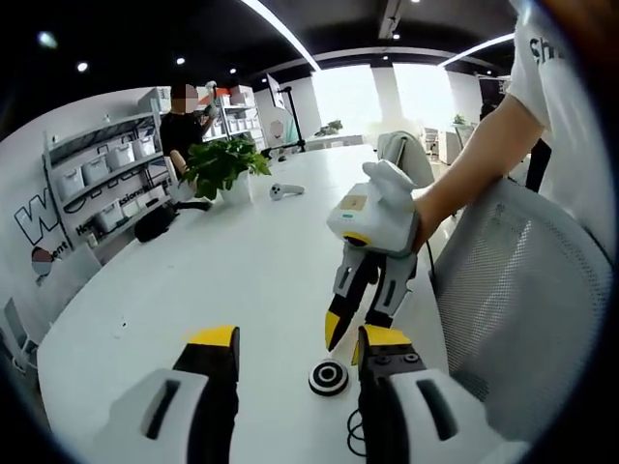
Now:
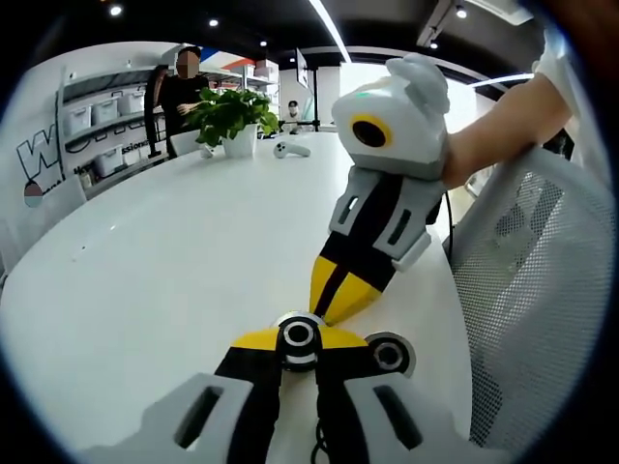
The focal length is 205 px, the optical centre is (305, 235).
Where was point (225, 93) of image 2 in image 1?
[212, 145]
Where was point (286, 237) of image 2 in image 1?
[303, 296]
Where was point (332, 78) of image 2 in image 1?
[305, 89]
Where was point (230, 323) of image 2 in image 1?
[280, 372]
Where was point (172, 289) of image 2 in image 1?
hidden
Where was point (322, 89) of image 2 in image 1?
[299, 102]
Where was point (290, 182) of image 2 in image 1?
[293, 232]
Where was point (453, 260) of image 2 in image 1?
[436, 288]
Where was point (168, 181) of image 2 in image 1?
[180, 242]
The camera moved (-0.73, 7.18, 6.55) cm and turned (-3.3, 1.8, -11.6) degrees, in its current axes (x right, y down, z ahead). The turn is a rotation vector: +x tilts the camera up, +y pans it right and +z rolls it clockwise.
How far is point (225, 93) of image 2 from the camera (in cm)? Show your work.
Same point in image 1: (212, 145)
Lens distortion: too large to triangulate
Depth ≈ 58.5 cm
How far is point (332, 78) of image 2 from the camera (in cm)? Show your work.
Same point in image 1: (305, 89)
Lens distortion: too large to triangulate
Depth ≈ 434.1 cm
